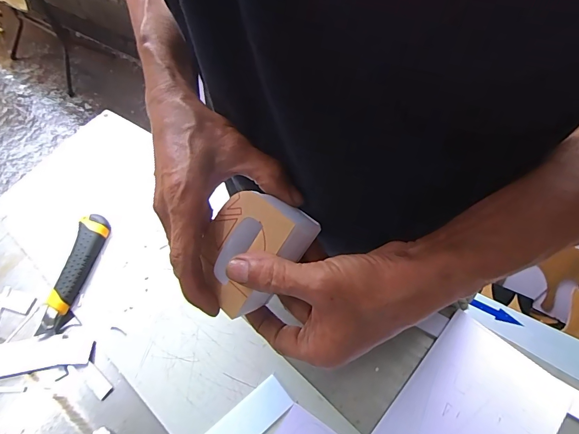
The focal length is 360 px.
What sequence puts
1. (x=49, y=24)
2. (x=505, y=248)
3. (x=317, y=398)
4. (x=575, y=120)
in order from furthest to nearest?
(x=49, y=24), (x=317, y=398), (x=575, y=120), (x=505, y=248)

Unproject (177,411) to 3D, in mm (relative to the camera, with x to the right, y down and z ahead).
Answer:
(-124, 215, 394)

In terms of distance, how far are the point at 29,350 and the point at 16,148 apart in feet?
4.897

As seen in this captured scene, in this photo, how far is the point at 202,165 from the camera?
0.803 ft

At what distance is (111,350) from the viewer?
0.428 metres

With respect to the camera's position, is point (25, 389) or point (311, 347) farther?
point (25, 389)

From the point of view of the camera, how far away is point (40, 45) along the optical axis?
1916mm

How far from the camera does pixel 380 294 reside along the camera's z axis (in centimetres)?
20.4

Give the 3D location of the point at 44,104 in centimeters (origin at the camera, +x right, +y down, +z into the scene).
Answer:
(-116.2, -53.2, 169.5)

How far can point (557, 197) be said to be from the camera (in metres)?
0.225

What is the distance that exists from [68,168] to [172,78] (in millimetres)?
405

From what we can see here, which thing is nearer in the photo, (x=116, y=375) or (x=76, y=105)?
(x=116, y=375)

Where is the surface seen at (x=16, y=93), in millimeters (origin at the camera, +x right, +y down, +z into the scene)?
(-1342, -607, 1755)

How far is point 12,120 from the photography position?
5.439 feet

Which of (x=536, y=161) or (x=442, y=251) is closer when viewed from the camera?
(x=442, y=251)

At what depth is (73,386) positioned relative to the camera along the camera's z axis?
1.356 ft

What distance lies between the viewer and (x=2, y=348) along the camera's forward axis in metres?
0.435

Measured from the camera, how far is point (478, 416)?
0.378 m

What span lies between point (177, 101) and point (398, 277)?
0.195 metres

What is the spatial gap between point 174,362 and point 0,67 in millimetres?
2227

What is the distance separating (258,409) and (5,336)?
12.88 inches

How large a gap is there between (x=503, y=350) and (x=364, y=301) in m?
0.300

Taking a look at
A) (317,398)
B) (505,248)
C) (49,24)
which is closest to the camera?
(505,248)
